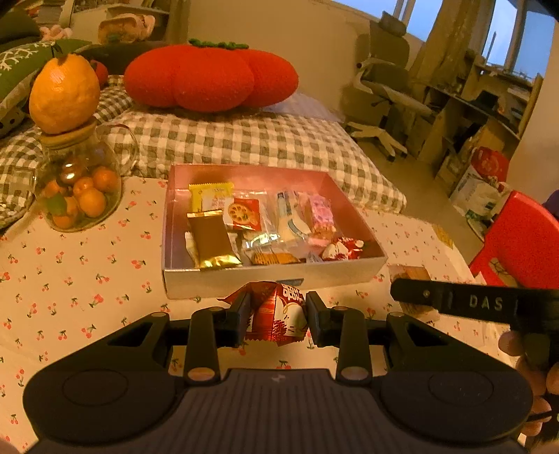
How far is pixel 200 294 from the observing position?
0.804 feet

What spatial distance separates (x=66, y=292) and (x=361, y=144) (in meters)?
1.978

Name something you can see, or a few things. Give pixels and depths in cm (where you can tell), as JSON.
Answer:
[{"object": "checked cushion", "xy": [245, 140], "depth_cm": 40.3}, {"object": "shallow pink-lined box", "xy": [175, 279], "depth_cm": 22.0}, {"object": "gold packet", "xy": [211, 241], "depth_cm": 24.8}, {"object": "orange fruit", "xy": [65, 93]}, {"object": "red pumpkin pillow", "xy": [210, 75], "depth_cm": 34.0}, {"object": "red chair", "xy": [524, 241]}]

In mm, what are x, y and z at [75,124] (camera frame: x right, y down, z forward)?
(-229, -127, 207)

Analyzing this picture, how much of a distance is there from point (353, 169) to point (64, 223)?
465mm

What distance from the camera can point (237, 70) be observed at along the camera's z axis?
358mm

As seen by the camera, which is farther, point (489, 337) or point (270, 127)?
point (270, 127)

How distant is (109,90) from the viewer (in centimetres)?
52.5

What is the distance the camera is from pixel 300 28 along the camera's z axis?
61.95 inches

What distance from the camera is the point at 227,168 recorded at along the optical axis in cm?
36.8

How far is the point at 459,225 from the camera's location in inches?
51.72

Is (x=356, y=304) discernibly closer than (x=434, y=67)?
Yes

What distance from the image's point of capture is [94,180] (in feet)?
0.917

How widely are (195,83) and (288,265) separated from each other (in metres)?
0.310

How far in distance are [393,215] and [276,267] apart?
32.3 cm

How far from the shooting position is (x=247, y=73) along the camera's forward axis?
1.197 feet

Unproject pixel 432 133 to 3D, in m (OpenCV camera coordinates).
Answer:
(1.342, -0.896, 1.820)

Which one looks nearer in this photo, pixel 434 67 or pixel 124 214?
pixel 124 214
